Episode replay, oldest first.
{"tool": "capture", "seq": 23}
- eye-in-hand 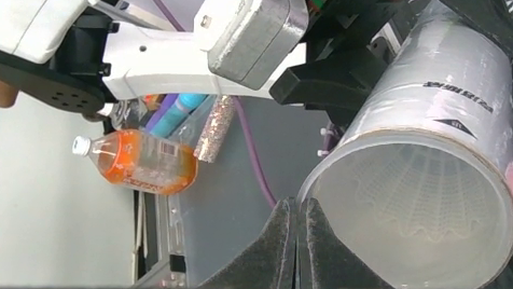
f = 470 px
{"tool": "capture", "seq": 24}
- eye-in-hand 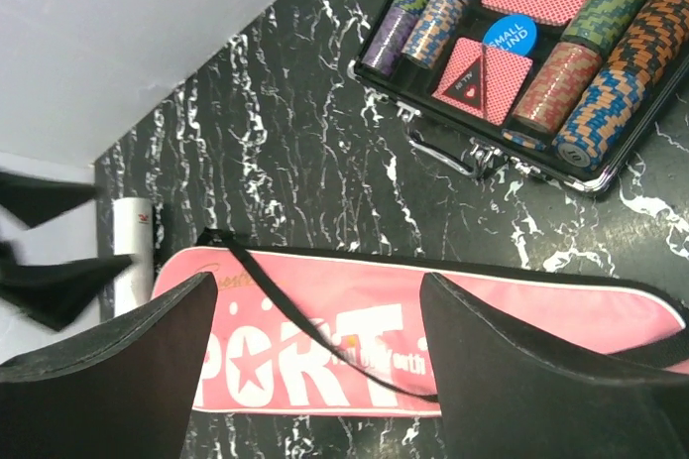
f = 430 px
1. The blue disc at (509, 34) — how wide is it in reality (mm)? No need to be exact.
46
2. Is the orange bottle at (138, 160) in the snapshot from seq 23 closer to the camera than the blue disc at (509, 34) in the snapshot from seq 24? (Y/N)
N
